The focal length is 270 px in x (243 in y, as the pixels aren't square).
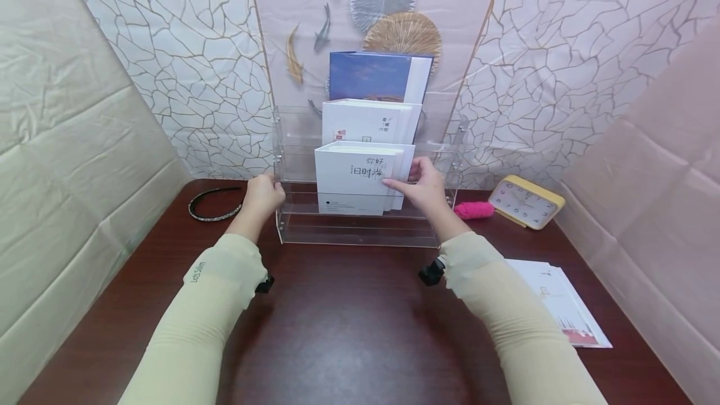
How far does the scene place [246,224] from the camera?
41.9 centimetres

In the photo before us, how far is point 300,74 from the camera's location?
53.9 cm

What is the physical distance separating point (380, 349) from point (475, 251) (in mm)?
250

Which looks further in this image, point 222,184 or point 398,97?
point 222,184

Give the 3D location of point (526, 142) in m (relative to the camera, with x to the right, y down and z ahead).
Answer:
(0.410, -0.155, 0.643)

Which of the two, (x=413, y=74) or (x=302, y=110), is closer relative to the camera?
(x=413, y=74)

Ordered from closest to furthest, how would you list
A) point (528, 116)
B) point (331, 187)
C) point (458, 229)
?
point (458, 229)
point (331, 187)
point (528, 116)

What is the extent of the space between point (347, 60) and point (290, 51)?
0.146 m

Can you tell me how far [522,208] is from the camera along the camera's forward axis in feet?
2.249

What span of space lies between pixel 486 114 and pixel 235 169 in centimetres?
65.3

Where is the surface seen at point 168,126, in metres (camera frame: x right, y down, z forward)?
(-0.438, -0.196, 0.641)

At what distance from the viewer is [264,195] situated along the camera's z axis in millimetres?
468

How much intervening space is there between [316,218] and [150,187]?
391mm

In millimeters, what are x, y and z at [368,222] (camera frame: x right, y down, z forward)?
(36, 56, 675)

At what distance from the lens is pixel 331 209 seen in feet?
1.908

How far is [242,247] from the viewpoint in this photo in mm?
395

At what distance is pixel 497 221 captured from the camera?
724 millimetres

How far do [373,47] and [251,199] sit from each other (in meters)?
0.378

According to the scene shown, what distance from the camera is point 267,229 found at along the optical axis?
0.627 metres

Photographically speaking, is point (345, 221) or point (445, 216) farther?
point (345, 221)

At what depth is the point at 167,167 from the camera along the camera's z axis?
0.672m

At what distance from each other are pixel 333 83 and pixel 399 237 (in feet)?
1.284

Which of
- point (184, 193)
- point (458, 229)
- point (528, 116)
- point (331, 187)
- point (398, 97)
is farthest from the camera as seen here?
point (184, 193)
